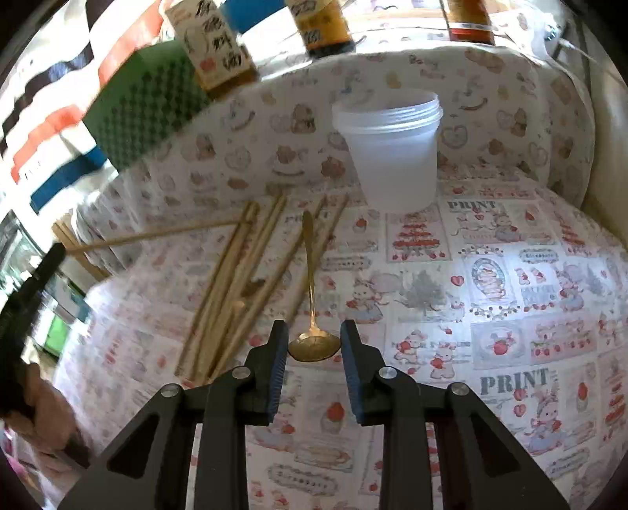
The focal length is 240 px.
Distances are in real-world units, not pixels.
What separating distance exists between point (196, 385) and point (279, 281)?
11.8cm

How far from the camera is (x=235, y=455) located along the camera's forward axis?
0.04 m

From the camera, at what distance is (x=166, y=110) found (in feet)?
0.66

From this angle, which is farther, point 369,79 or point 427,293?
point 369,79

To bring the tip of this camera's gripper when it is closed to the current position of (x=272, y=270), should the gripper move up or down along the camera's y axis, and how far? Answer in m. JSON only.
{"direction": "up", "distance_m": 0.031}

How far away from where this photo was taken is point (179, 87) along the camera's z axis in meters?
0.20

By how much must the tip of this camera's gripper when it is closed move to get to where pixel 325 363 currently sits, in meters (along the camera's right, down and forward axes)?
(0.007, 0.028, 0.020)

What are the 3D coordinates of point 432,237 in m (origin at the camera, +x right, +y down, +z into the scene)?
(0.100, -0.023, 0.186)

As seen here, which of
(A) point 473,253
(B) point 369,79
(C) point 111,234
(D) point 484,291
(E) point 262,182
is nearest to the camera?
(D) point 484,291

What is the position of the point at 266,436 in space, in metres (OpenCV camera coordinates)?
(-0.031, 0.111, 0.125)

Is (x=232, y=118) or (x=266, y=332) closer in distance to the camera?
(x=266, y=332)

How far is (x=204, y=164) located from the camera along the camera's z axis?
28.0cm

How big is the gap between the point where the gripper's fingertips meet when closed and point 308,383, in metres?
0.04

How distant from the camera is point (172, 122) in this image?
0.707ft

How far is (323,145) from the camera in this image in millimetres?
254

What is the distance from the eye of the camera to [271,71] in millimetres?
260

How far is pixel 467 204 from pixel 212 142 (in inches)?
11.80

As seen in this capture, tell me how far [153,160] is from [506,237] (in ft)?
1.44

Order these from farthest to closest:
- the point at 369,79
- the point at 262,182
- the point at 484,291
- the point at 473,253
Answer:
1. the point at 262,182
2. the point at 369,79
3. the point at 473,253
4. the point at 484,291

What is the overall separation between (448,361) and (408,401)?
0.08m

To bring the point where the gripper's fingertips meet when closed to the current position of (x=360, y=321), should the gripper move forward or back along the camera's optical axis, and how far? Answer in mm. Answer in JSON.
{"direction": "forward", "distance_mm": 32}

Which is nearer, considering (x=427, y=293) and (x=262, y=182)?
(x=427, y=293)

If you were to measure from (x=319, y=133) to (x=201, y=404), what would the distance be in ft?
0.87

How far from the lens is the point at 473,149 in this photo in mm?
216

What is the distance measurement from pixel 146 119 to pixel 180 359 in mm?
285

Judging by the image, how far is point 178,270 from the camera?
11.06 inches

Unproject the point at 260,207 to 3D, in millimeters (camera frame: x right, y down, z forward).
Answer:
(-71, -75, 304)
